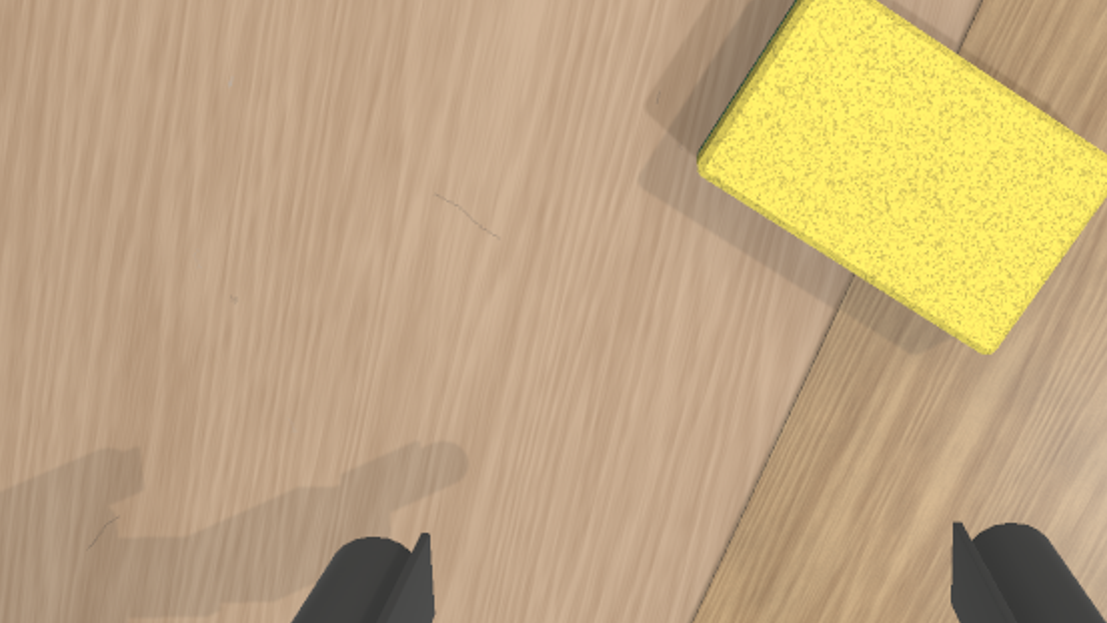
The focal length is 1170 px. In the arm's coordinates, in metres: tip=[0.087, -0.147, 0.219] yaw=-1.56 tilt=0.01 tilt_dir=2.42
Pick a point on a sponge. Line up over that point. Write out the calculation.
Sponge: at (905, 163)
Going straight down, the gripper lands at: (692, 280)
Error right in the picture ≈ 0.054 m
Error up in the picture ≈ 0.035 m
Picture right, in the arm's axes = (cos(yaw), sin(yaw)) = (cos(-1.56), sin(-1.56)) = (0.011, -1.000)
Picture up, in the arm's axes = (-sin(yaw), cos(yaw)) = (1.000, 0.011)
Move = error right × picture right + error up × picture up = 0.054 × (0.011, -1.000) + 0.035 × (1.000, 0.011) = (0.036, -0.054) m
New position = tip + move = (0.087, -0.147) + (0.036, -0.054) = (0.123, -0.201) m
Length of the move = √(0.036² + (-0.054)²) = 0.065 m
Lined up before moving (within 0.02 m)? 0.065 ≥ 0.02, so no
